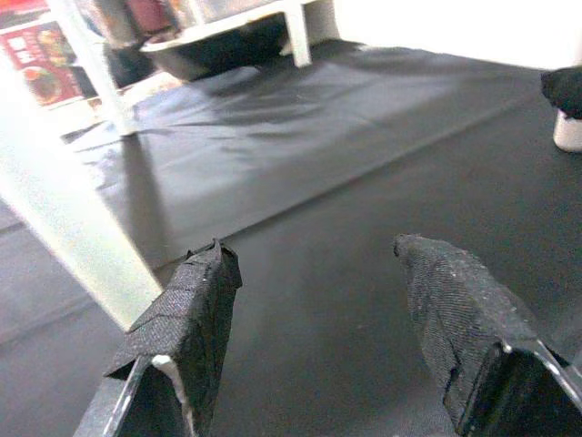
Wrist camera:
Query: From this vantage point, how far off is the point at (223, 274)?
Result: 0.09 m
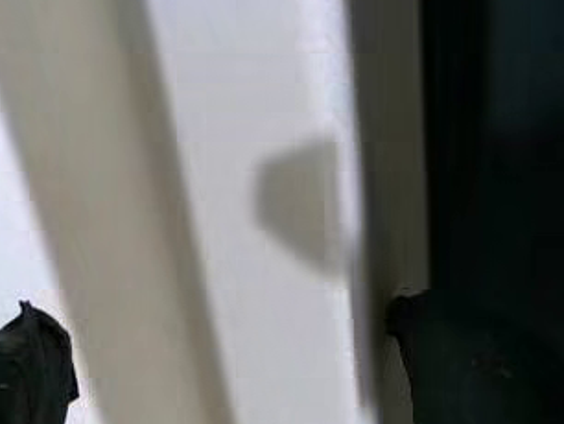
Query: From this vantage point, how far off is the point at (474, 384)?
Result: 0.08 m
